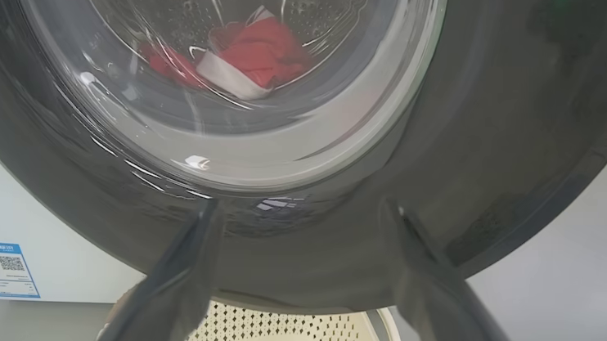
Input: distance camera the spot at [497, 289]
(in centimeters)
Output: 73.0 centimeters
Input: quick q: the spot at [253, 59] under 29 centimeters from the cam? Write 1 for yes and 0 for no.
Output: 0
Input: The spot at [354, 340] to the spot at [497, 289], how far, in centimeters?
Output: 37.6 centimeters
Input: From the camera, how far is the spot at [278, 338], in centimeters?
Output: 57.0 centimeters
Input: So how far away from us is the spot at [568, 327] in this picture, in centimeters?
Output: 68.0 centimeters
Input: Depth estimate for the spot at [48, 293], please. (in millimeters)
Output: 530 millimeters
